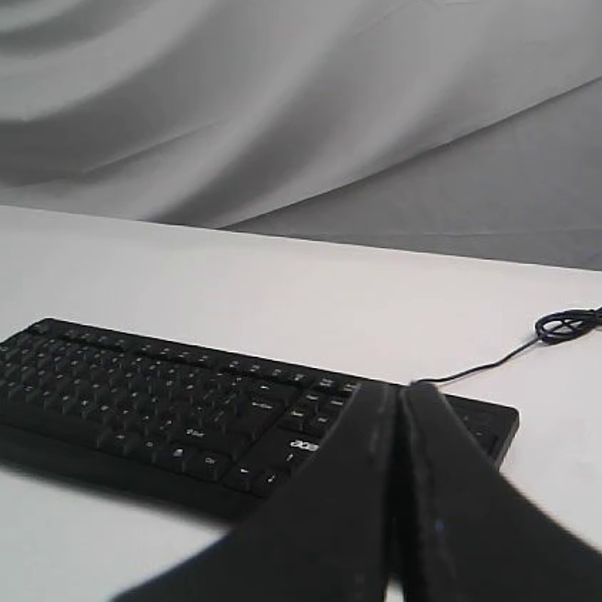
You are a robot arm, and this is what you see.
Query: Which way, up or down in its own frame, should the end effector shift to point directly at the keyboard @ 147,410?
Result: Move the gripper down.
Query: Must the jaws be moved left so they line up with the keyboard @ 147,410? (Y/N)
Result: Y
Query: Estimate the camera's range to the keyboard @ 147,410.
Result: Somewhere near 0.480 m.
